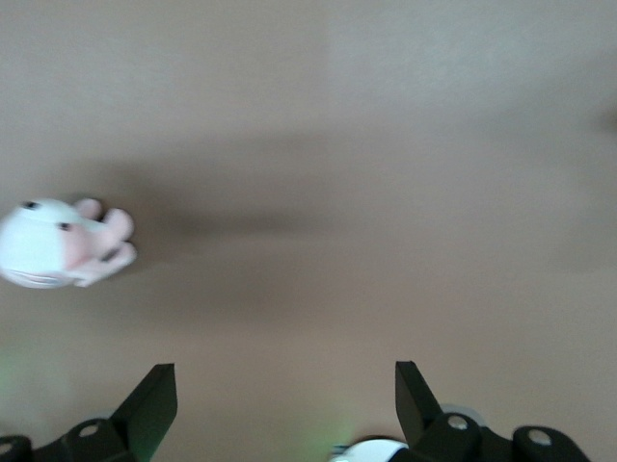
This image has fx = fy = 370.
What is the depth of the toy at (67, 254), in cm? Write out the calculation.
Physical span ≈ 10.4 cm
Edges: (67, 204), (67, 284)
Span in pixels = 284 - 204 = 80 px
Depth = focal length * physical span / span in pixels = 370 * 10.4 / 80 = 48.1 cm
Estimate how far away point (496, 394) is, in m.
0.609
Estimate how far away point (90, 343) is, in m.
0.689
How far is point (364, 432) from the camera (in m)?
0.674
